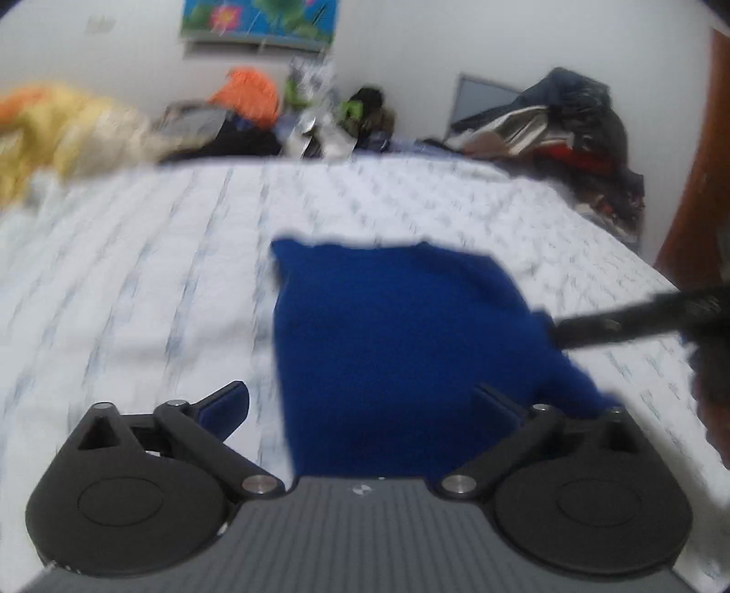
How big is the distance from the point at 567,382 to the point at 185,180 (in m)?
0.617

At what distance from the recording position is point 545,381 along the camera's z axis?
19.2cm

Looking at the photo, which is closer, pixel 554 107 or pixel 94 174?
pixel 94 174

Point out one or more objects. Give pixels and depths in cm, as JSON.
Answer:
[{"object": "small blue garment", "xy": [393, 338], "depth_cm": 21.5}, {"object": "white patterned bed sheet", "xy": [151, 274], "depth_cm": 28.5}]

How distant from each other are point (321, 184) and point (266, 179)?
0.098 meters

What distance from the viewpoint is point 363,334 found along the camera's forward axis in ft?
0.703

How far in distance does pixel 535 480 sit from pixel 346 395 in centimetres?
12.8

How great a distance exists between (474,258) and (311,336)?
0.200 m

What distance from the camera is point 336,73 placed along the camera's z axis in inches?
91.04

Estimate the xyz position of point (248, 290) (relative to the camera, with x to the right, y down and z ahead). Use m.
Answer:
(-0.097, -0.013, 0.283)

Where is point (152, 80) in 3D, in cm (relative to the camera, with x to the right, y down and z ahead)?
(-127.2, -138.1, 142.5)

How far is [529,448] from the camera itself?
67 millimetres

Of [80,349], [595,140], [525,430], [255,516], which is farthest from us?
[595,140]

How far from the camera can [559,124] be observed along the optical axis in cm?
136.3

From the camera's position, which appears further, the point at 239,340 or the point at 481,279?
the point at 481,279

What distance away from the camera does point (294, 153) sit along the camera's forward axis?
0.773 metres

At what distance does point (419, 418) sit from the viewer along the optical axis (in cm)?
17.1

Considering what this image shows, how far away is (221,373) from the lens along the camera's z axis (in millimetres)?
207
